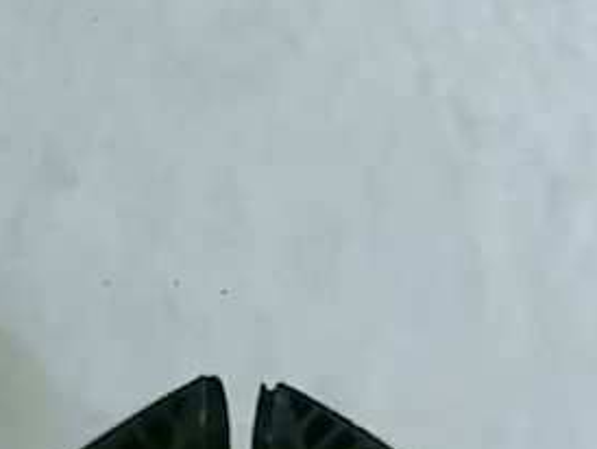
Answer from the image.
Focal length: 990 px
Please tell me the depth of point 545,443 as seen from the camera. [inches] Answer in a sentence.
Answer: The camera's distance to point 545,443 comes out to 8.6 in.
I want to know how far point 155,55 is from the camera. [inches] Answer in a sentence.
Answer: The camera is separated from point 155,55 by 9.3 in.
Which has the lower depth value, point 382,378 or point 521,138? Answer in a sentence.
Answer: Looking at point 382,378 and point 521,138, the camera sits closer to point 382,378.
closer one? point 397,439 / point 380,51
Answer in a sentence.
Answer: The nearer to the camera, of point 397,439 and point 380,51, is point 397,439.
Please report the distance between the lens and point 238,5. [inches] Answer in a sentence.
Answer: Looking through the camera, point 238,5 is about 9.9 in away.
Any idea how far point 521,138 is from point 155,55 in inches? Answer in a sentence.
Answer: The Euclidean distance from point 521,138 to point 155,55 measures 3.8 in.
